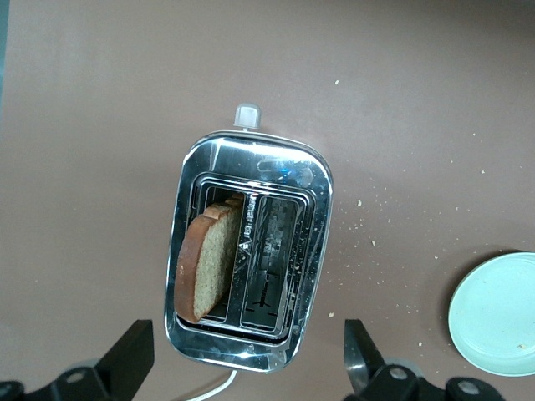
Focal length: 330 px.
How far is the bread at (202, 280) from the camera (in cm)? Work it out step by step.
Physical span ≈ 11.1 cm
Opposite edges: (195, 322), (215, 203)
Span in pixels = √((215 − 195)² + (322 − 203)²) = 121 px
Distance from the camera = focal length × physical span ÷ span in pixels = 330 × 11.1 ÷ 121 = 30.3 cm
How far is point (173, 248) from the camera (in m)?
0.320
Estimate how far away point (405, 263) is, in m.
0.497
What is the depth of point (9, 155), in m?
0.506
